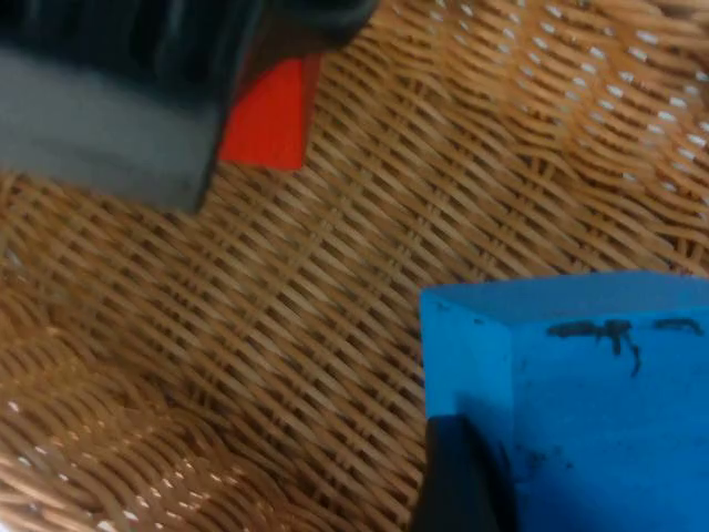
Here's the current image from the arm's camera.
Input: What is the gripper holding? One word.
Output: Nothing
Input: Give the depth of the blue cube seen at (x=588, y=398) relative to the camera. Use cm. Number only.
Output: 9.6
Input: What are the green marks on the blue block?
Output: The marks on the blue block are black, not green.
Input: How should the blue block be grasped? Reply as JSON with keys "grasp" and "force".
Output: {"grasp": "opposite flat sides", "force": "moderate"}
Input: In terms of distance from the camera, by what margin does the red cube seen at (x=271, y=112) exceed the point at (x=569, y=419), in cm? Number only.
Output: 6.6
